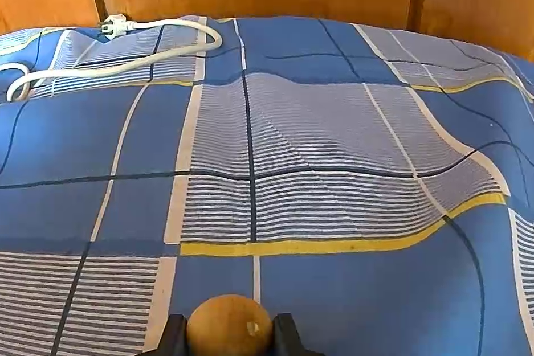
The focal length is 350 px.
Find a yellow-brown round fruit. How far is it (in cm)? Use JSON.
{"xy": [228, 330], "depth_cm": 10.7}
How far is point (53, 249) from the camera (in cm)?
15.8
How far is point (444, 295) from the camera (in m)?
0.120
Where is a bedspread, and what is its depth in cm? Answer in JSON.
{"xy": [456, 227], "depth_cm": 13.3}
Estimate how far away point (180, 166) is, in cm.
19.0
